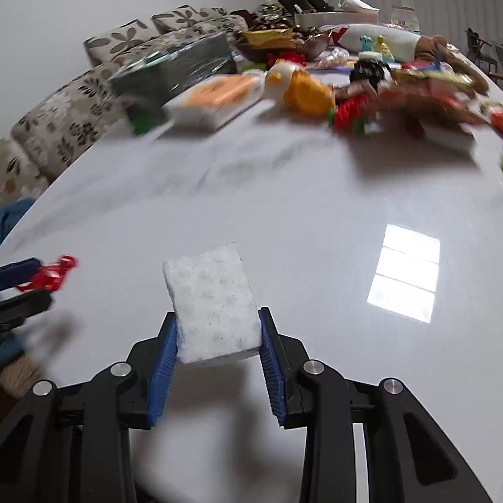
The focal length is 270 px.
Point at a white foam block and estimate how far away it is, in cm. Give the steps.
Position in the image: (210, 290)
Endpoints: (176, 314), (253, 296)
Span in the image = sqrt((253 - 176)**2 + (314 - 296)**2) = 79 px
True span ~ 3.4 cm
Depth = focal length * true span / span in the image = 270 * 3.4 / 79 = 11.6 cm
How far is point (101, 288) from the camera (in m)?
0.205
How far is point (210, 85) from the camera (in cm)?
32.4
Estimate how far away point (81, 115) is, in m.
1.172
